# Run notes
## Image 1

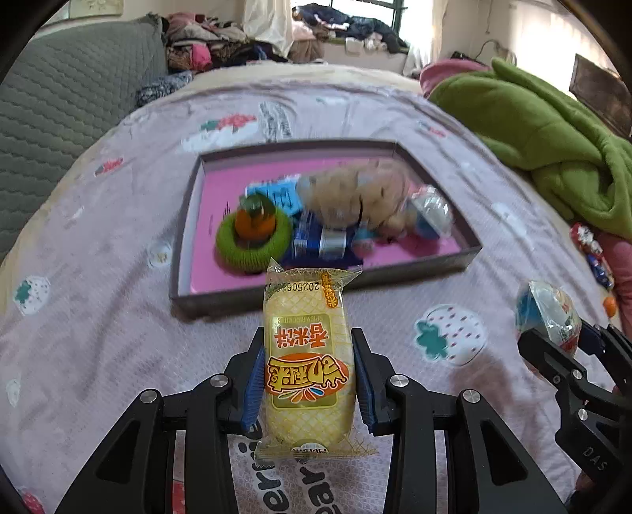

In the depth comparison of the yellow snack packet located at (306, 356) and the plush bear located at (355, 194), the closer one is the yellow snack packet.
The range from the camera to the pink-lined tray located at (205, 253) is 0.226 m.
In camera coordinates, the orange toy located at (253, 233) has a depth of 0.218 m.
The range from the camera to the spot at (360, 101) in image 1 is 0.518 m.
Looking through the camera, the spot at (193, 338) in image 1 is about 0.176 m away.
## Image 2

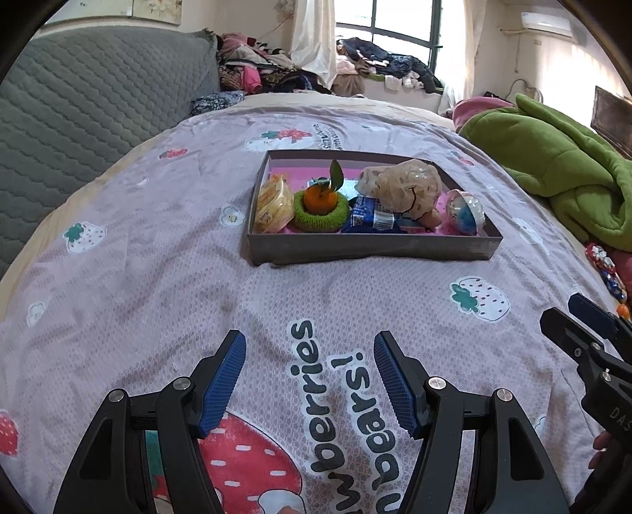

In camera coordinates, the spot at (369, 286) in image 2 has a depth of 0.214 m.
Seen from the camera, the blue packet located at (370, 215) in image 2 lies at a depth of 0.249 m.
